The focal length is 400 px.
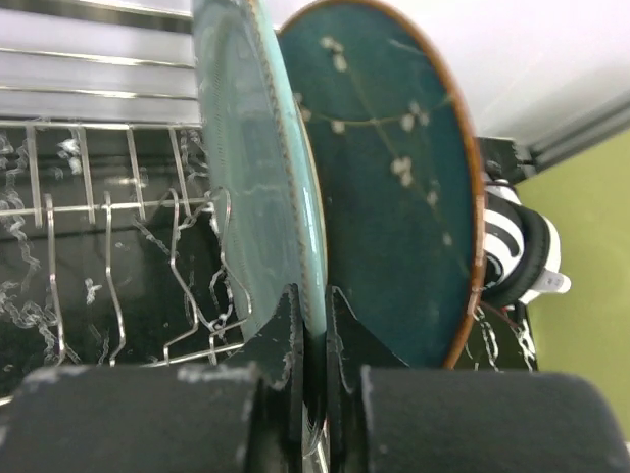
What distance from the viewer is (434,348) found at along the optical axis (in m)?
0.148

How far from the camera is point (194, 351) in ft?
0.931

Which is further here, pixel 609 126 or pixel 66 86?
pixel 609 126

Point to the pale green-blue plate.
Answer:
(250,179)

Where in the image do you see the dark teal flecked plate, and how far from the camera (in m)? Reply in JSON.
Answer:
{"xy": [398, 199], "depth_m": 0.162}

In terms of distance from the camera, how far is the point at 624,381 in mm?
351

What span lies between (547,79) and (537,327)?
26.2 cm

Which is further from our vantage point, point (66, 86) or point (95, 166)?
point (95, 166)

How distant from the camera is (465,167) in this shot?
133 mm

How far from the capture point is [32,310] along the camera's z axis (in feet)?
0.825

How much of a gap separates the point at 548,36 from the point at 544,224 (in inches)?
6.21

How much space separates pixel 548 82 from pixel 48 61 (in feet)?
1.429

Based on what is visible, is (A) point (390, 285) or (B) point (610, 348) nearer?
(A) point (390, 285)

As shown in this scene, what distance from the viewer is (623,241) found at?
36.3 centimetres

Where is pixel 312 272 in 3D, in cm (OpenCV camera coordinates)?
(0.0, 0.9, 9.9)

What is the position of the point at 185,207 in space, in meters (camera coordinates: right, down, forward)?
(-0.101, -0.022, 0.315)

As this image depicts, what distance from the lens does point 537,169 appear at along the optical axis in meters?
0.555

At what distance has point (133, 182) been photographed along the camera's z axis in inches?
11.94

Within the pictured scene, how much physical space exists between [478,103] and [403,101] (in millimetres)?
313
